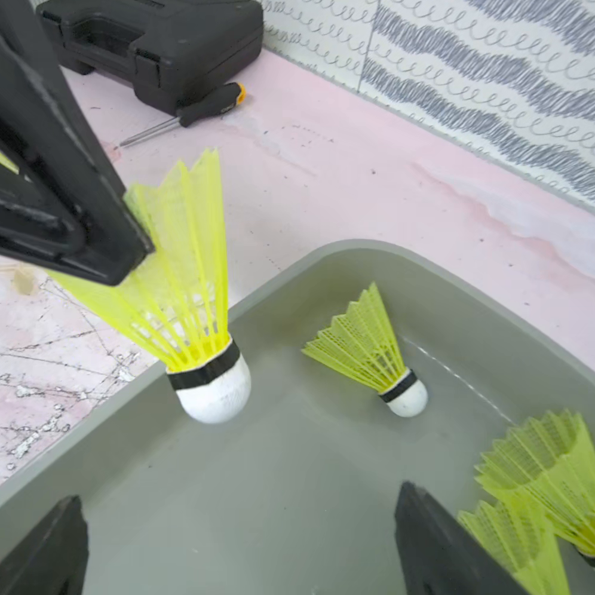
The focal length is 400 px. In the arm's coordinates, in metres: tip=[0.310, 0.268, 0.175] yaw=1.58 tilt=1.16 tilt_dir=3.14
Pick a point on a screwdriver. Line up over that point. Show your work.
Screwdriver: at (198, 109)
Where the gripper would land: (228, 588)
Error right in the picture ≈ -0.047 m
Error up in the picture ≈ 0.412 m
Picture right, in the arm's axes = (cos(yaw), sin(yaw)) = (cos(1.58), sin(1.58)) = (-0.009, 1.000)
Picture up, in the arm's axes = (-sin(yaw), cos(yaw)) = (-1.000, -0.009)
Move = error right · picture right + error up · picture up = -0.047 · (-0.009, 1.000) + 0.412 · (-1.000, -0.009) = (-0.412, -0.051) m
New position = tip + move = (0.310, 0.268) + (-0.412, -0.051) = (-0.102, 0.217) m
Length of the move = √((-0.412)² + (-0.051)²) = 0.415 m
Lined up before moving (within 0.02 m)? 0.415 ≥ 0.02, so no
